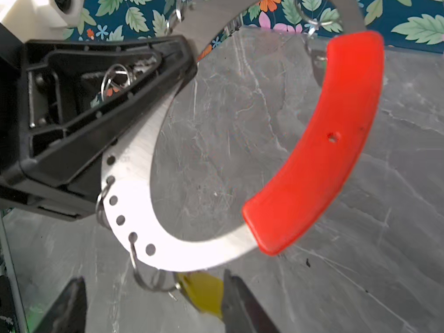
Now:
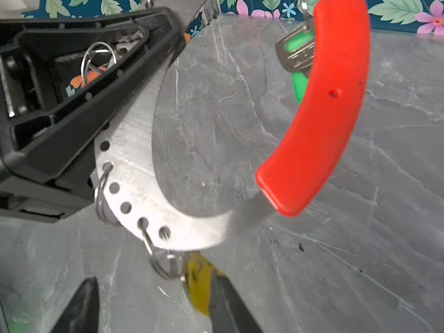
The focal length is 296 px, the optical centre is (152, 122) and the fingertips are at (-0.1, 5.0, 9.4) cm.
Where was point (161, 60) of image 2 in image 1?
[170, 86]
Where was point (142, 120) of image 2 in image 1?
[146, 141]
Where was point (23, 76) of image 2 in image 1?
[49, 90]
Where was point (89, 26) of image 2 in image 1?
[110, 50]
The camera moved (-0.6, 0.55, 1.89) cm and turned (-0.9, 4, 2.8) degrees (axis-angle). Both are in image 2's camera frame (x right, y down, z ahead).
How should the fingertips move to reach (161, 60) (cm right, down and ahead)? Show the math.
Match in image 1: (170, 86)
Lens distortion: small
With the camera's turn undone = (170, 86) rotated by (0.9, -4, -2.8) degrees = (147, 81)
Shift in y = 81 - 60 = 21 px
Pixels from centre = 81 - 122 = -41 px
Depth = (focal length · move down - pixels from centre · move ahead) / shift = (296 · 0.55 - (-41) · 1.89) / 21 = (162.8 - (-77.49)) / 21 = 240.29 / 21 = 11.4 cm
Right of the camera ≈ 0.3 cm
Down from the camera ≈ -2.2 cm
Offset = (right, down, depth) - fingertips = (0.3, -2.2, 11.4) - (-0.1, 5.0, 9.4) = (0.4, -7.2, 2.0) cm
Between the fingers? no
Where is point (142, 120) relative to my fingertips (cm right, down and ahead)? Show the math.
Match in image 1: (146, 141)
Lens distortion: small, but non-square pixels can throw off triangulation
Estimated depth ≈ 11.3 cm
Right of the camera = (x - centre x) · depth / focal length = (142 - 152) · 11.3 / 296 = -0.4 cm
Down from the camera = (y - centre y) · depth / focal length = (120 - 122) · 11.3 / 296 = -0.1 cm
Offset = (right, down, depth) - fingertips = (-0.4, -0.1, 11.3) - (-0.1, 5.0, 9.4) = (-0.3, -5.1, 1.9) cm
Between the fingers? no
